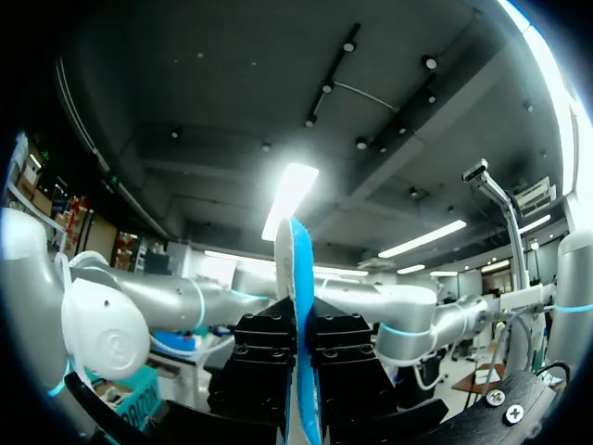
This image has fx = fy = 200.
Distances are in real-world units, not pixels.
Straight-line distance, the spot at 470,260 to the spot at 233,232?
The segment joining the spot at 470,260 and the spot at 233,232 has a length of 678.7cm.

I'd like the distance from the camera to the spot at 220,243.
Looking through the camera, the spot at 220,243 is about 449.9cm away.

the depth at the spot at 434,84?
The spot at 434,84 lies at roughly 110.7cm from the camera.

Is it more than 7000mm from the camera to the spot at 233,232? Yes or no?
no

